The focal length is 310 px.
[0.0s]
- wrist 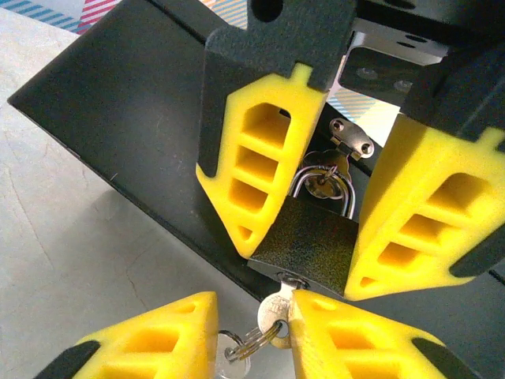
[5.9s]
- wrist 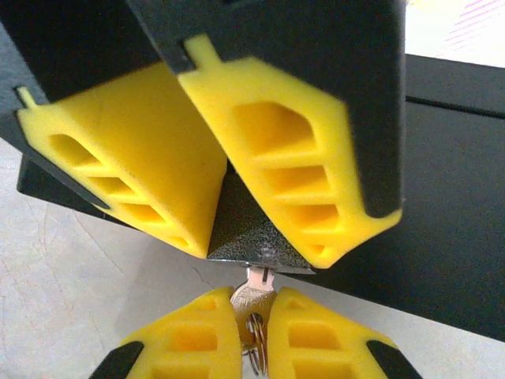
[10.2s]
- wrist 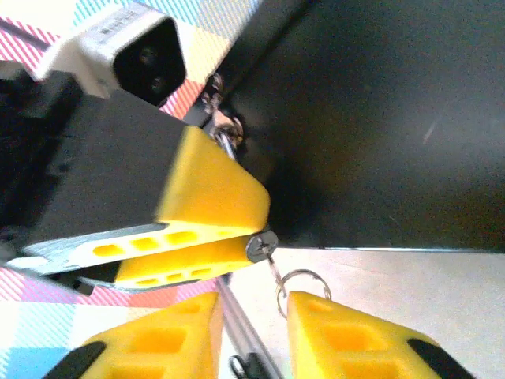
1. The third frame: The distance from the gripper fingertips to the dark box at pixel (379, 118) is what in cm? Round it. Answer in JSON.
{"value_cm": 6}
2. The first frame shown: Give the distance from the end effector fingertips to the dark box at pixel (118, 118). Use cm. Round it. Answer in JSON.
{"value_cm": 9}
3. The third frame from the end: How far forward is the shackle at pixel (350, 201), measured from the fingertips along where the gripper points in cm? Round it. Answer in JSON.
{"value_cm": 4}
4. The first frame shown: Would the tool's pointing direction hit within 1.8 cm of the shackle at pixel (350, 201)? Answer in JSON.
{"value": false}
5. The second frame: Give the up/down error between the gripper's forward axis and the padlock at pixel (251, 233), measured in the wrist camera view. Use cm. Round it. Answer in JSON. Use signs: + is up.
{"up_cm": 2}
